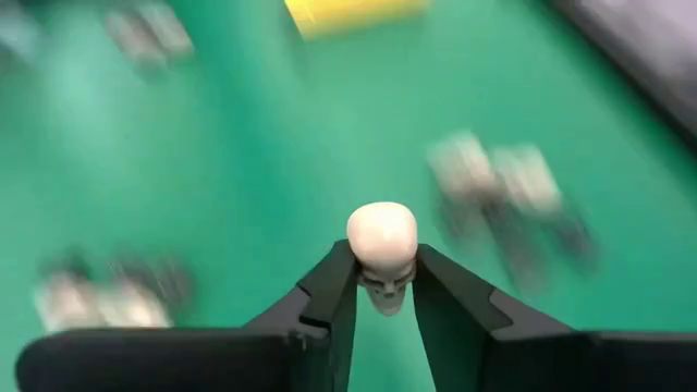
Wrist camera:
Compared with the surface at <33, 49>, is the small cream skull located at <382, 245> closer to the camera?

Yes

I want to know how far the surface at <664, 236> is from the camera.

Close to 7.7 in.

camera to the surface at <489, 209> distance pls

Roughly 8.5 in from the viewpoint.

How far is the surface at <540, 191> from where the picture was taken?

The depth is 8.2 in.

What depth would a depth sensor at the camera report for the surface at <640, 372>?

That's 1.4 in.

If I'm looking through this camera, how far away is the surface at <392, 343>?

Estimated at 7.0 in.

